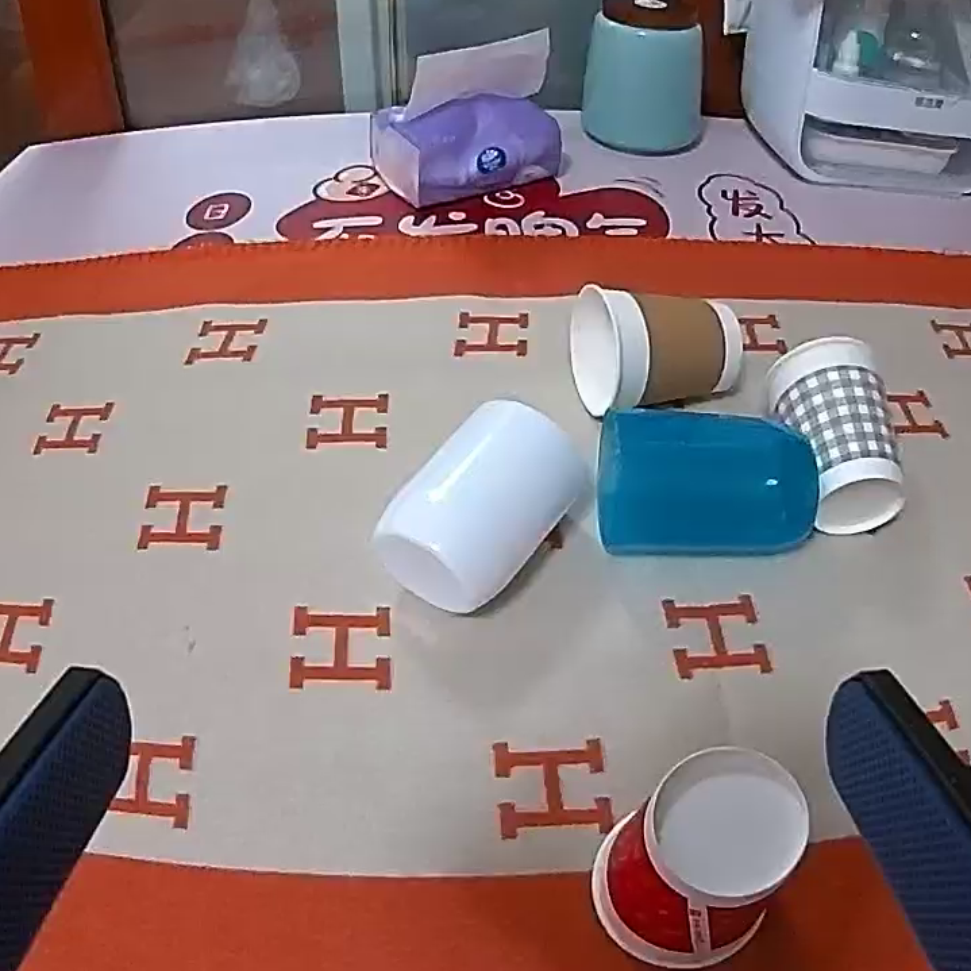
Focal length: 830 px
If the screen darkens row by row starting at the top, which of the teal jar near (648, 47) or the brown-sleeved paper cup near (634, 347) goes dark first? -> the teal jar
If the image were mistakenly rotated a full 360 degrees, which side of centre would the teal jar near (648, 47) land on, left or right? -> right
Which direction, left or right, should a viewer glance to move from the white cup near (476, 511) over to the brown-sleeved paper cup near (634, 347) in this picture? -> right
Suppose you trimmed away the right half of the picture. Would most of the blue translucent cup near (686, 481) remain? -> no
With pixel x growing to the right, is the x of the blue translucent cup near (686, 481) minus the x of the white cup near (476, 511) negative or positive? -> positive
